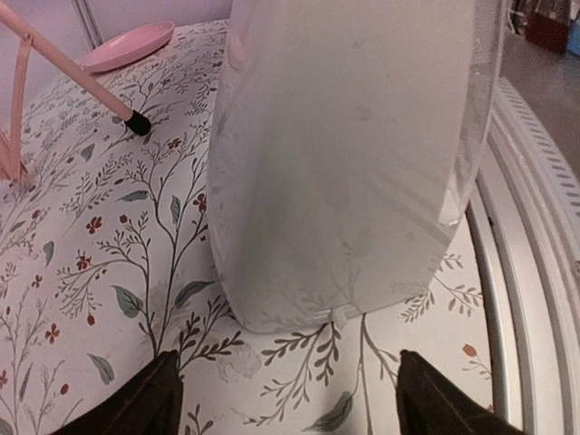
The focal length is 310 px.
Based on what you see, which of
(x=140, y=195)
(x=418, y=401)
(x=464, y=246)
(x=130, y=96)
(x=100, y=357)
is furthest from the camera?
(x=130, y=96)

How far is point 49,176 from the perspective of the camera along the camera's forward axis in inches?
10.66

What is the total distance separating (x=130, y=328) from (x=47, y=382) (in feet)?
0.25

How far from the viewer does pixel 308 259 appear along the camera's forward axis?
0.11 metres

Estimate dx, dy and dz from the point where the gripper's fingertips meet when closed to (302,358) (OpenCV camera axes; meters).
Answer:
(0.007, 0.020, 0.049)

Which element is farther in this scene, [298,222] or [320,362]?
[320,362]

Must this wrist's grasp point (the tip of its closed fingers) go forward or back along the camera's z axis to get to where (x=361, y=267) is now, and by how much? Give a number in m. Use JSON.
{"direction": "forward", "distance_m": 0.026}

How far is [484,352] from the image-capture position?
129 millimetres

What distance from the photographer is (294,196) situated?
0.282 ft

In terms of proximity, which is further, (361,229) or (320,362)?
(320,362)

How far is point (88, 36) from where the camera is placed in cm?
61.5

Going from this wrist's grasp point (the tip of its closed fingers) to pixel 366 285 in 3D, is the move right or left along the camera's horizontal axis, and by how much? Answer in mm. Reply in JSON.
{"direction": "right", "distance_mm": 34}

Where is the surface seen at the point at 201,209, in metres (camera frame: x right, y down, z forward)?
(-0.061, -0.003, 0.213)

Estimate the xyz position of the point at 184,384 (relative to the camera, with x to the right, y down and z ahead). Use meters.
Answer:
(-0.054, 0.089, 0.138)

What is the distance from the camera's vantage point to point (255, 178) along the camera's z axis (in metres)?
0.08

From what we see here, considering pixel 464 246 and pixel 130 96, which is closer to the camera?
pixel 464 246

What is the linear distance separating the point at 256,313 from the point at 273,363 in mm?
32

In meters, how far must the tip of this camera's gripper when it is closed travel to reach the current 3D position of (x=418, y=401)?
0.04

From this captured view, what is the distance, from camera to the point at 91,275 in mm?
184

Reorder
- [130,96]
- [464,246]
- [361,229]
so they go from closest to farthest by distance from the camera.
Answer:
[361,229], [464,246], [130,96]

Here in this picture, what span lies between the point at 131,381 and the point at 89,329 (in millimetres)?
124

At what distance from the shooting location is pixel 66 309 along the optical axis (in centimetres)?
16.8

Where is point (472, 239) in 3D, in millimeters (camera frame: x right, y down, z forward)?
(121, 17, 177)

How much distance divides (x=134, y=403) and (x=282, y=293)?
0.07 meters

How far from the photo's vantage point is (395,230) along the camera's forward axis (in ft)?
0.35

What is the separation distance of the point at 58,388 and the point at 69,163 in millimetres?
240

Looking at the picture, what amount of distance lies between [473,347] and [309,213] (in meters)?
0.12
